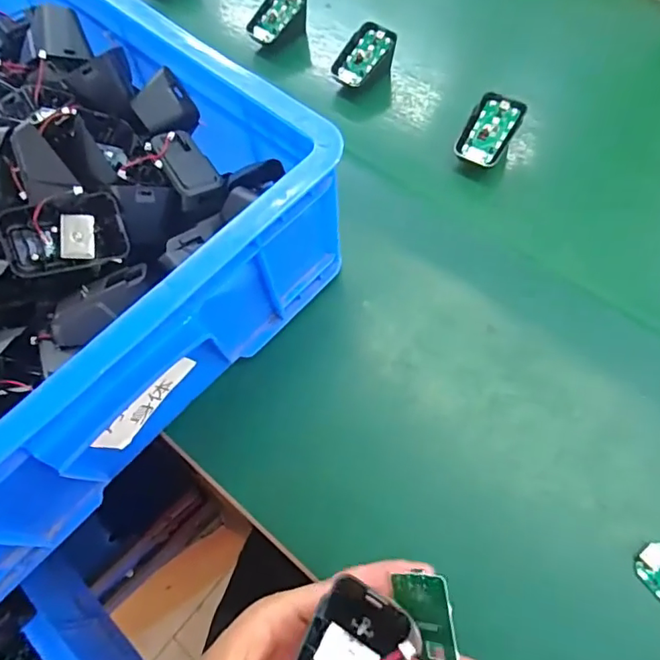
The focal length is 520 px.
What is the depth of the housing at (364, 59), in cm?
54.4
